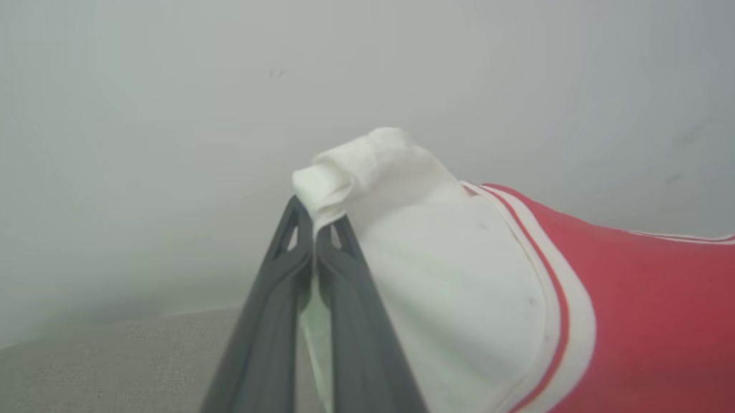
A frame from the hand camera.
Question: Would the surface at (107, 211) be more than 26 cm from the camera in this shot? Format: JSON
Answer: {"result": true}

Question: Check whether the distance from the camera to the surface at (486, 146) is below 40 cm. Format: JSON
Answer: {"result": false}

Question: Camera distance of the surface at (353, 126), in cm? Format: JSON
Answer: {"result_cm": 47.6}

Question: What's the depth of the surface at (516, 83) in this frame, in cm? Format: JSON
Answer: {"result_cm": 49.0}

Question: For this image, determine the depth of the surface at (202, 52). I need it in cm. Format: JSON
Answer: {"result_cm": 38.5}

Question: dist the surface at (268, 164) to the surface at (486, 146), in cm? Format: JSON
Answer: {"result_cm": 32.2}

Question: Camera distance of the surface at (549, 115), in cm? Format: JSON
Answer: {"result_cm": 53.0}

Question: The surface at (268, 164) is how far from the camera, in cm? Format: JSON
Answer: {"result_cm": 48.5}

